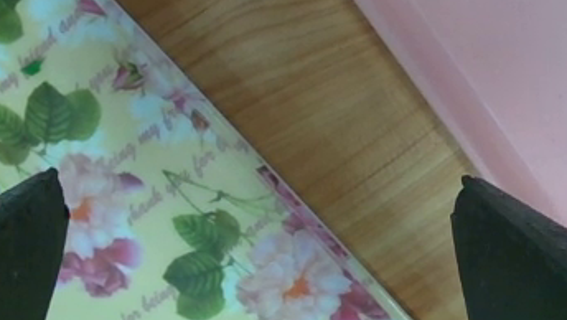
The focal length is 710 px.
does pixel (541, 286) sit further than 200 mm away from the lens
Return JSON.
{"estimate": false}

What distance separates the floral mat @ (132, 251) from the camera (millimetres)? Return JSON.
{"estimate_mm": 208}

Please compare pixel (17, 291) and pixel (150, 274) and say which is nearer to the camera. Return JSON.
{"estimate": "pixel (17, 291)"}

